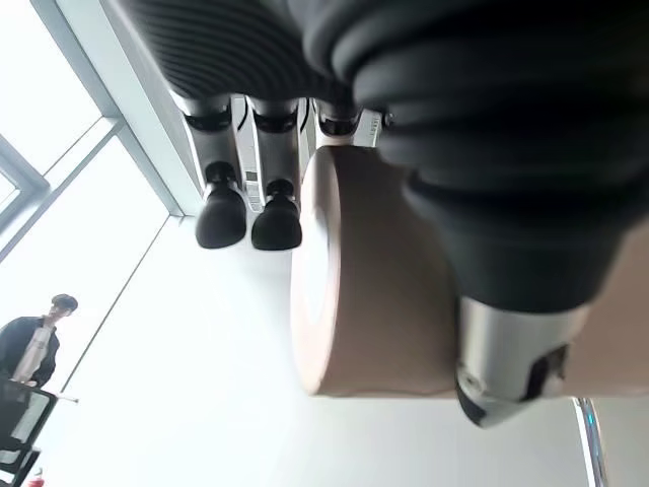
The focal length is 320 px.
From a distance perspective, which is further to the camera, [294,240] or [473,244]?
[294,240]

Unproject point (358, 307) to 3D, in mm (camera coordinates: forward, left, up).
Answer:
(96, -9, -14)

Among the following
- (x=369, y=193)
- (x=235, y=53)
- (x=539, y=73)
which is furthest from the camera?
(x=369, y=193)

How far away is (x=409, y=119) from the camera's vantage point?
0.190 ft

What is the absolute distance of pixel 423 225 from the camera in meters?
0.094

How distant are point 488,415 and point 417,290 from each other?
0.043 metres

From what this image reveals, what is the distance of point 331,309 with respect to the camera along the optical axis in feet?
0.324

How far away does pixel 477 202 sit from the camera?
0.058 m

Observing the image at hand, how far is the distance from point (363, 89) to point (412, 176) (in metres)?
0.020

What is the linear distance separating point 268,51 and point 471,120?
52 mm

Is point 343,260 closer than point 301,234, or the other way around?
point 343,260

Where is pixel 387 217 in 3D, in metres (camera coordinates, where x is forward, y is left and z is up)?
(0.099, -0.018, 0.014)

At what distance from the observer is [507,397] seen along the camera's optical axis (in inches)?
3.44

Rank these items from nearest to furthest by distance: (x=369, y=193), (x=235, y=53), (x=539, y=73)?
(x=539, y=73)
(x=235, y=53)
(x=369, y=193)

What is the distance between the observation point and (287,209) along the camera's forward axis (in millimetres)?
127

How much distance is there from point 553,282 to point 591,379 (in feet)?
0.261

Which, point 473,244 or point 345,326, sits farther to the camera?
point 345,326

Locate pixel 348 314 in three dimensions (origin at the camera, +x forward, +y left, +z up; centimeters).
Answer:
(9.6, -0.5, -1.6)

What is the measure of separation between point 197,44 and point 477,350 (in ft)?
0.337

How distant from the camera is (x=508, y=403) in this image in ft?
0.291

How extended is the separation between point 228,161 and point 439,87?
10.0 centimetres

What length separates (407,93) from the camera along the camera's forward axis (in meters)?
0.055

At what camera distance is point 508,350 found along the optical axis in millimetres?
79
